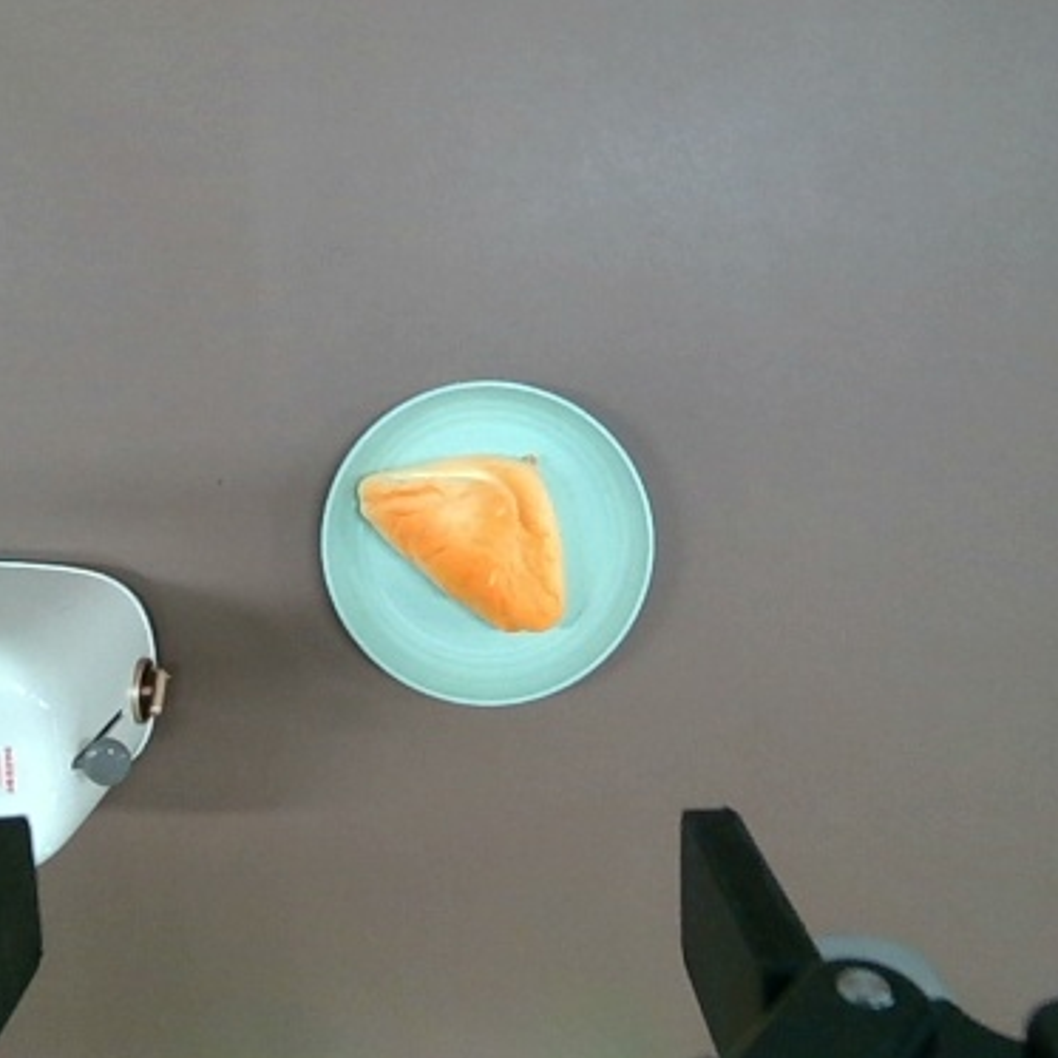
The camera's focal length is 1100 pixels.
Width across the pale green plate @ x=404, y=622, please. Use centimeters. 20.2cm
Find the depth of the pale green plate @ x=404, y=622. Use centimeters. 68.4cm
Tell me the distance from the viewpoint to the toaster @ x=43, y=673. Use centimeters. 55.2cm
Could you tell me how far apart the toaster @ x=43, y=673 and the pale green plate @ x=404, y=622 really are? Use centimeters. 22.2cm
